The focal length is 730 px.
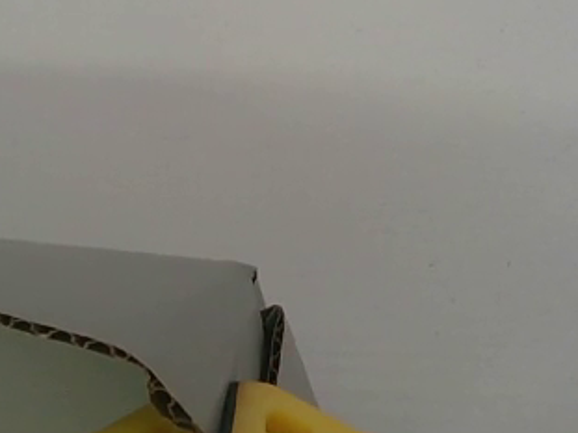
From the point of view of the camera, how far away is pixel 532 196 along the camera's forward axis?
0.713 ft

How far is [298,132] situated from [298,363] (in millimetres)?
72

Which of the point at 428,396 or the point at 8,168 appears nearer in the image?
the point at 428,396

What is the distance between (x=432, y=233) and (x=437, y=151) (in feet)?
0.086

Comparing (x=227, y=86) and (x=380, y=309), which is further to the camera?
(x=227, y=86)

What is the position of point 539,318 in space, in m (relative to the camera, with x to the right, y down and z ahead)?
(0.067, 0.027, 0.205)

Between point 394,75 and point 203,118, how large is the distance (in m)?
0.064

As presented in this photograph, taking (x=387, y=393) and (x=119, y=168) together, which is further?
(x=119, y=168)

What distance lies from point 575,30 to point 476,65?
0.107 ft

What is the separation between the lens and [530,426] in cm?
19.6

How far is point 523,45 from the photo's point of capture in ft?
0.771

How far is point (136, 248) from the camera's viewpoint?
225mm

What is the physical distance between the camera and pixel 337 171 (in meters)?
0.227

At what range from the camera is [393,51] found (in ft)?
0.785

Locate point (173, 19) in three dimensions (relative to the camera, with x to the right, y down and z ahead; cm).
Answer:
(-4.1, -7.1, 25.4)

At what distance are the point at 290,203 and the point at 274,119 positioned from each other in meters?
0.030

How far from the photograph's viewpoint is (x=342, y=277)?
215 mm

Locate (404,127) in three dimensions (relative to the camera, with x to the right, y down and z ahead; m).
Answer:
(0.035, -0.028, 0.229)

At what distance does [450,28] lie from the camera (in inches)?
9.44

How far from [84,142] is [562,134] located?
151mm

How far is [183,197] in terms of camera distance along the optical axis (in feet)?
0.751
